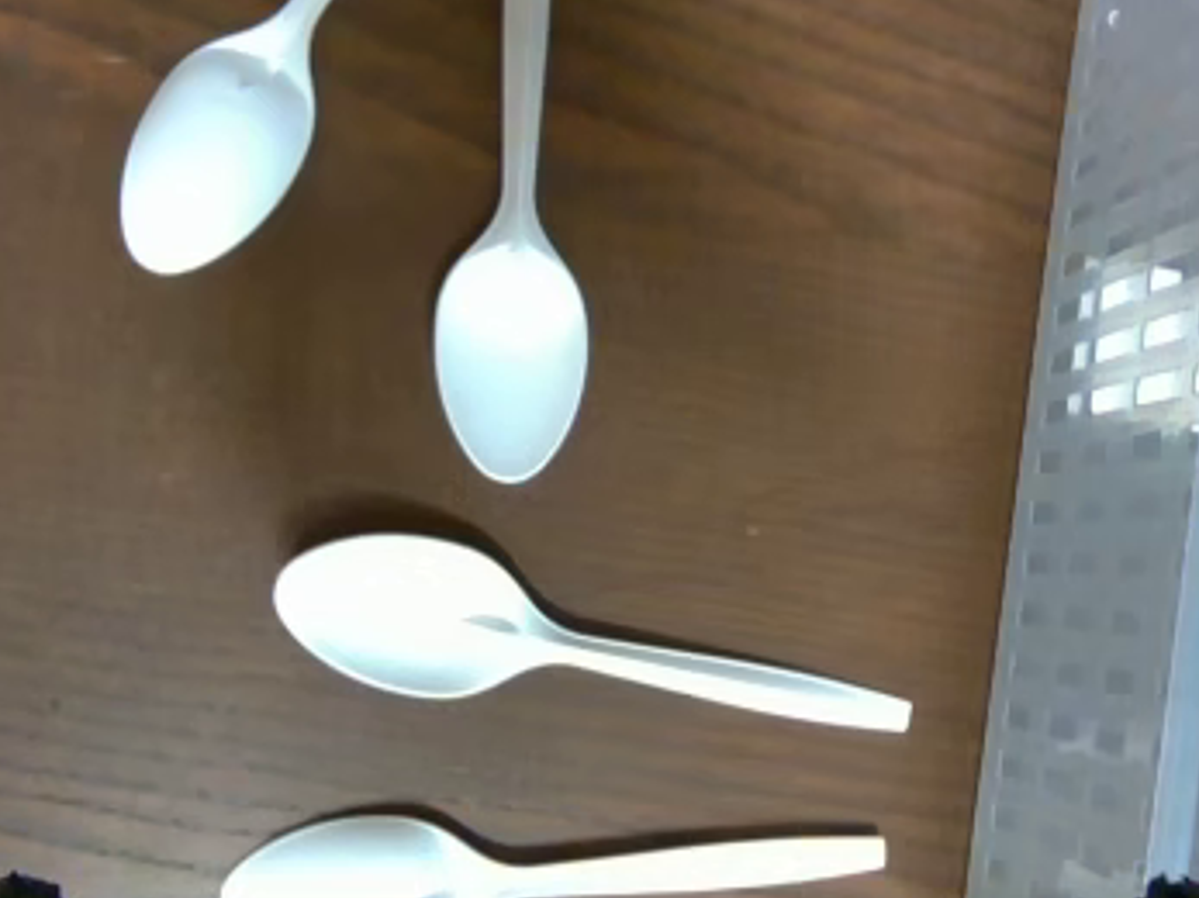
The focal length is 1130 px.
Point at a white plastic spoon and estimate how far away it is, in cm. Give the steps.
Pixel: (222, 132)
Endpoints: (188, 56), (311, 118)
Size in pixels = √((311 − 188)² + (118 − 56)²) = 138 px
Real size ≈ 3.2 cm
Depth = focal length × real size ÷ size in pixels = 1130 × 3.2 ÷ 138 = 26.2 cm
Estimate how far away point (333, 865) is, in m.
0.27
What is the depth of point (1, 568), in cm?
25.7
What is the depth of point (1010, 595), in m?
0.31
